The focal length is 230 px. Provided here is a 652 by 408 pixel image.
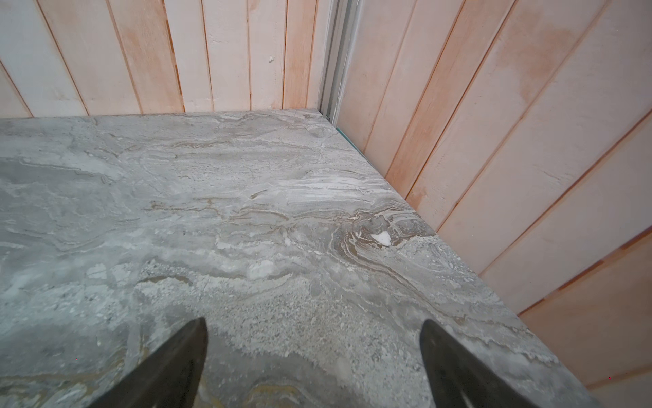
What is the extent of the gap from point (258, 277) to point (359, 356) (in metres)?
0.096

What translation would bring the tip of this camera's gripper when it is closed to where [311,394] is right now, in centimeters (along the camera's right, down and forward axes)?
(-0.1, 6.4, 4.9)

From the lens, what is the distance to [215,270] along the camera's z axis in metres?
0.196

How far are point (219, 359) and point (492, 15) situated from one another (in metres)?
0.370

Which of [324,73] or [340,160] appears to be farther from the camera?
[324,73]

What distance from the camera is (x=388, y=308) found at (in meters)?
0.193

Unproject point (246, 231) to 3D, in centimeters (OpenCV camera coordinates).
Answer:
(-6.8, 2.8, 23.1)

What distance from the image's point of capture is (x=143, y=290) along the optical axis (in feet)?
0.572

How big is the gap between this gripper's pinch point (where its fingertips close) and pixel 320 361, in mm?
83

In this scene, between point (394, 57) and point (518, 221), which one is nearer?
point (518, 221)

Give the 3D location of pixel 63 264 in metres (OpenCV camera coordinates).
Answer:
(-0.197, 0.046, 0.180)

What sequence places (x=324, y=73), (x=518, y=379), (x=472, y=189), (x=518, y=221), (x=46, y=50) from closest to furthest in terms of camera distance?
(x=518, y=379)
(x=518, y=221)
(x=472, y=189)
(x=46, y=50)
(x=324, y=73)

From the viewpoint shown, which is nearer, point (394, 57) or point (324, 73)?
point (394, 57)

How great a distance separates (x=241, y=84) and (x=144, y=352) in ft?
1.269

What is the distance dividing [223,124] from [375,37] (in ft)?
0.918

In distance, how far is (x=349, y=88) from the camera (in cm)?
43.2

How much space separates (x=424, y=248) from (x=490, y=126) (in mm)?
140

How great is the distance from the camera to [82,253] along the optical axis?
0.619ft

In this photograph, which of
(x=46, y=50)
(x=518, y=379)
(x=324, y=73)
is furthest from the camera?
(x=324, y=73)

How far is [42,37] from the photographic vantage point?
0.287 m

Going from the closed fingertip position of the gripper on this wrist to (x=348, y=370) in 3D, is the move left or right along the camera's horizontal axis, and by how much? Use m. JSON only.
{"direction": "right", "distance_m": 0.024}

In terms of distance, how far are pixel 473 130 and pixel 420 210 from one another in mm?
118

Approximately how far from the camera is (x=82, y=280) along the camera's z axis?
6.83 inches

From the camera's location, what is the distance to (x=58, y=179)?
0.797 ft

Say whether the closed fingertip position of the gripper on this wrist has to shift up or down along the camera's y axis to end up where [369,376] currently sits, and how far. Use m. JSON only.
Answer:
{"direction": "down", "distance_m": 0.061}

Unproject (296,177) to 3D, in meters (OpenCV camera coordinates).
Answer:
(-0.022, -0.029, 0.308)

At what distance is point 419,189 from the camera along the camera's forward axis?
13.00 inches
